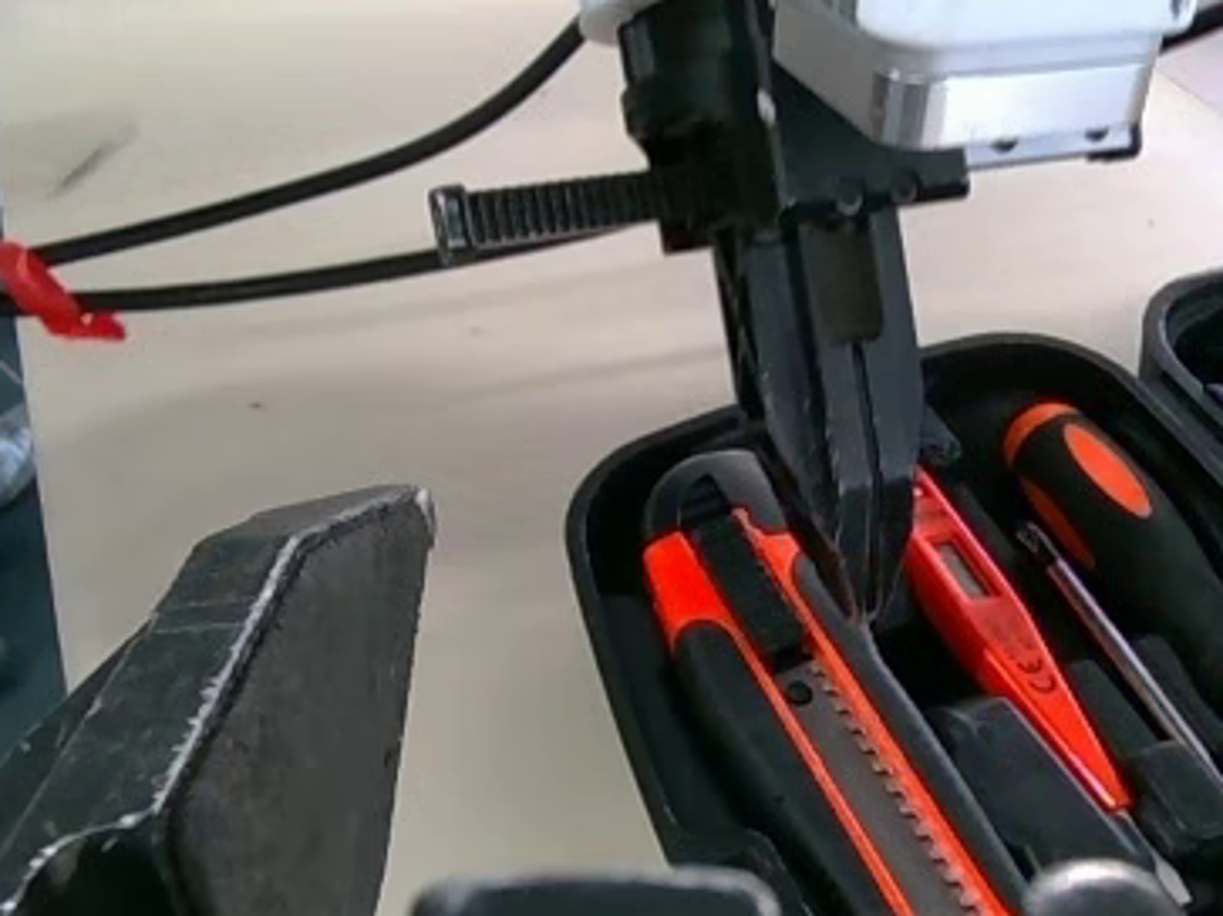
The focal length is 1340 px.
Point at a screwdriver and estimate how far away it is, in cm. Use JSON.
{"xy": [1113, 516], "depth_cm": 27.9}
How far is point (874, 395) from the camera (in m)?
0.233
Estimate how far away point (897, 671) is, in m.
0.268
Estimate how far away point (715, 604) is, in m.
0.266
